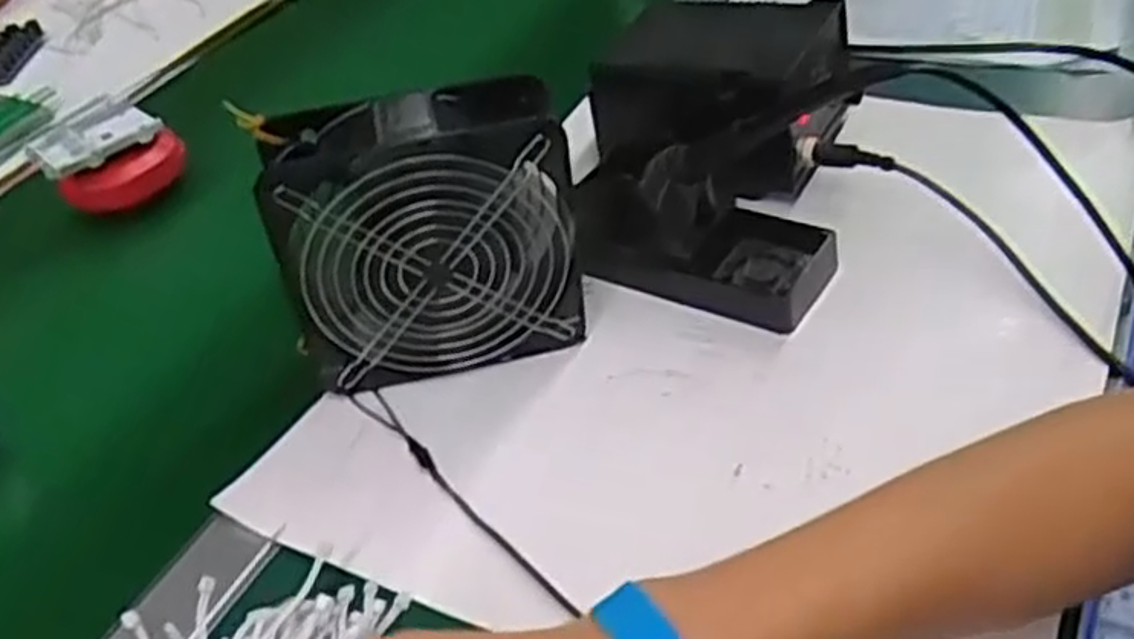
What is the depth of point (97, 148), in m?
0.742
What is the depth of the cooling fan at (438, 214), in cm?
55.1
